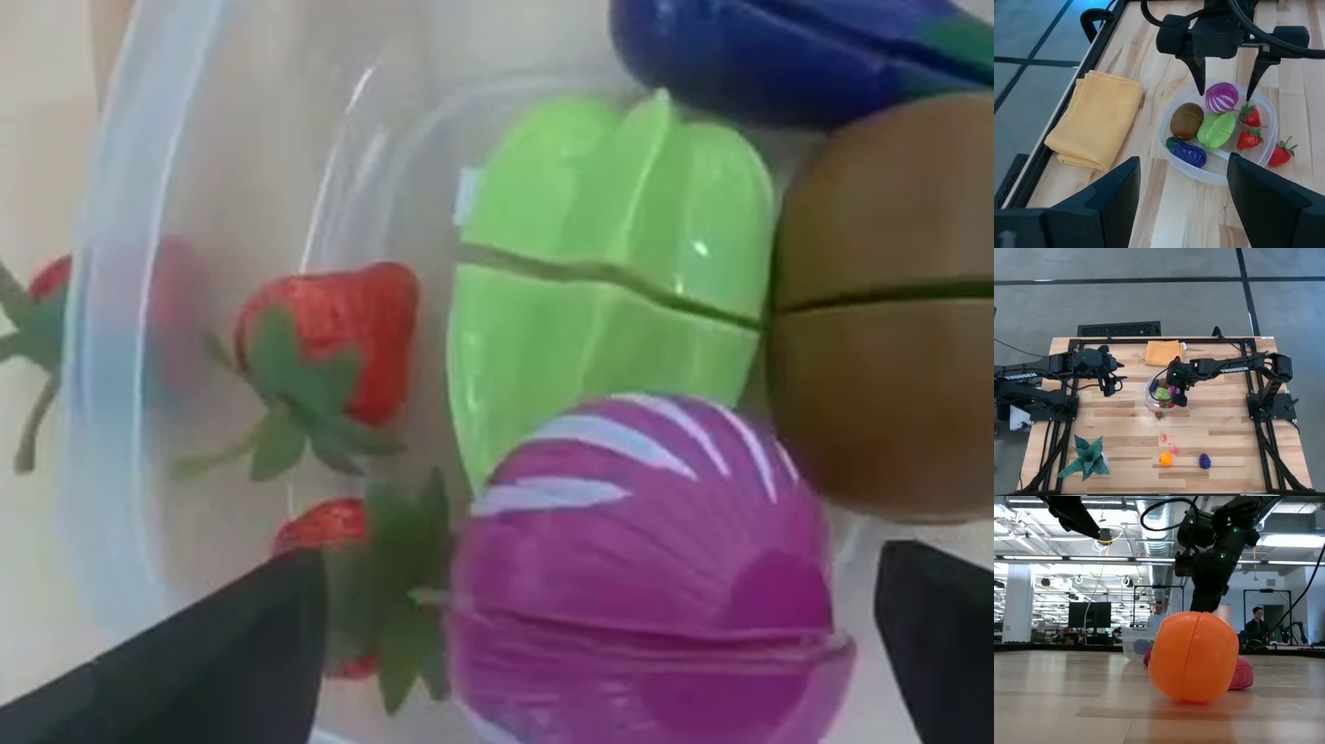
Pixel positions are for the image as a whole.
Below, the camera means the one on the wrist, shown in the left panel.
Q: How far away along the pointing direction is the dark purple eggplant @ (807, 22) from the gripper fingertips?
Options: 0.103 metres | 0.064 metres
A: 0.064 metres
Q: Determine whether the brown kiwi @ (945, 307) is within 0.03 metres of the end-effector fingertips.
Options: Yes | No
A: No
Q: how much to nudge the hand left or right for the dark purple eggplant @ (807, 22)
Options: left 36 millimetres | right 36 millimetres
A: right 36 millimetres
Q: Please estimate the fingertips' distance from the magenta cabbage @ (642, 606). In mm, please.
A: 11 millimetres
